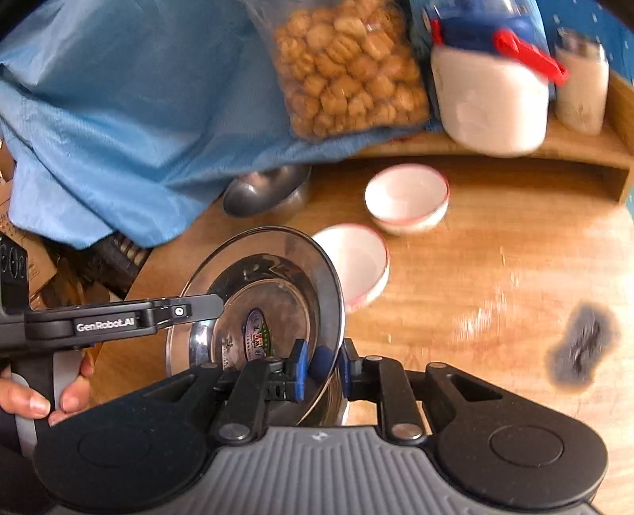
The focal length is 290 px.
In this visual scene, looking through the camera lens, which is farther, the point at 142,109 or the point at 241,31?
the point at 142,109

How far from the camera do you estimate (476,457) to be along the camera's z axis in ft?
0.141

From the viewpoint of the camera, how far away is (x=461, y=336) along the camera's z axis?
0.709 ft

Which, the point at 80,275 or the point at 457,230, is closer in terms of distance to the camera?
the point at 457,230

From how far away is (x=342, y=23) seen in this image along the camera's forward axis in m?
0.198

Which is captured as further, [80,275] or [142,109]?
[80,275]

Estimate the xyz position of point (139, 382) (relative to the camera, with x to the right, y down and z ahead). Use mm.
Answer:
(-229, 137, 301)

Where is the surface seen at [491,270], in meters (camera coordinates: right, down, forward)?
(0.157, -0.003, 0.237)

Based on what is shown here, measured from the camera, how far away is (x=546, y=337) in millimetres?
183

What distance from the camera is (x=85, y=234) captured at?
0.335 meters

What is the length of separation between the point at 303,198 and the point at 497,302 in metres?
0.233

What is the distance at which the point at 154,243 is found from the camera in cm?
43.1

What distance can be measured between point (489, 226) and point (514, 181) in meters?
0.087

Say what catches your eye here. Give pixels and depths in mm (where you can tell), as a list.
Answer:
- blue cloth [119,119]: 330 mm
- raised wooden shelf [575,151]
- smaller jar [583,87]

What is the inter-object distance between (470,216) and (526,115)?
0.418 feet

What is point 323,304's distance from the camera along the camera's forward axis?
151 mm

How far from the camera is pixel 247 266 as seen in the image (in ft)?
0.642

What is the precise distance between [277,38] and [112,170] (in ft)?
1.058
